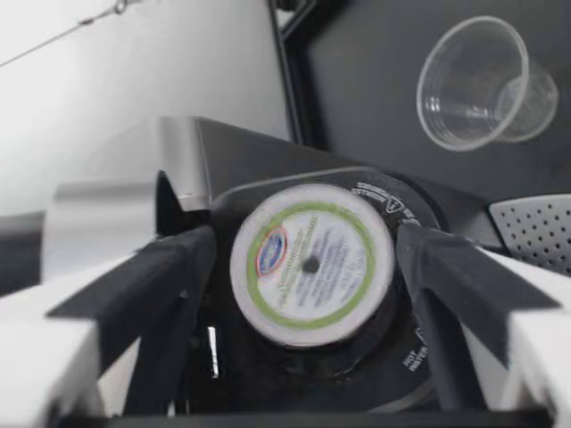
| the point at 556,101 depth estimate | 41.4 centimeters |
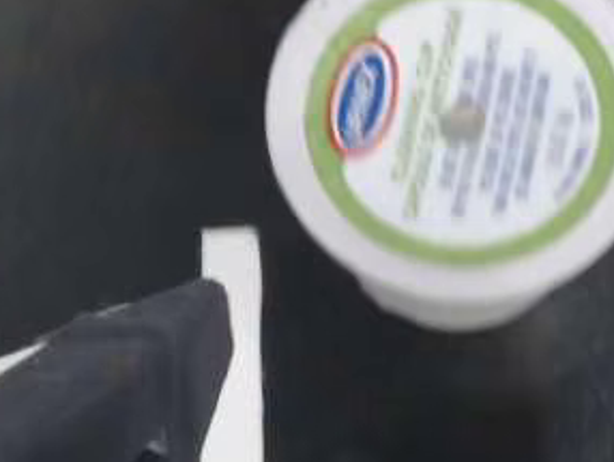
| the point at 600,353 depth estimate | 19.8 centimeters |
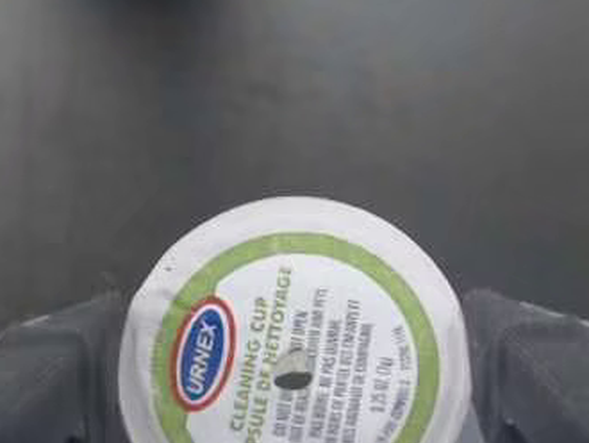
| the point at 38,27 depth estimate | 42.9 centimeters |
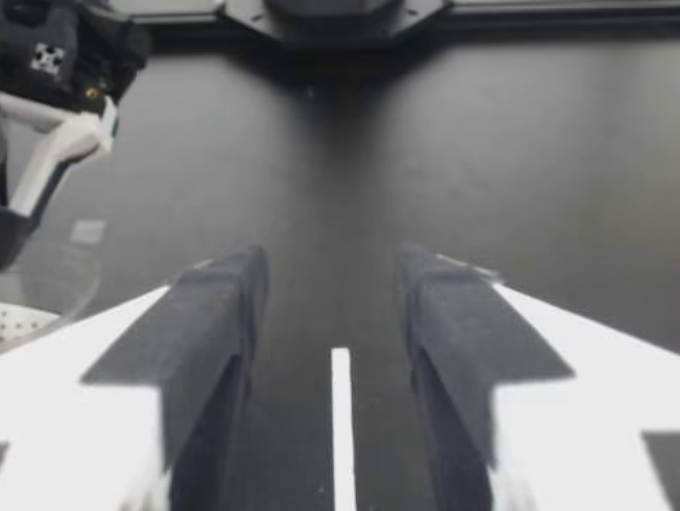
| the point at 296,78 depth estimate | 66.6 centimeters |
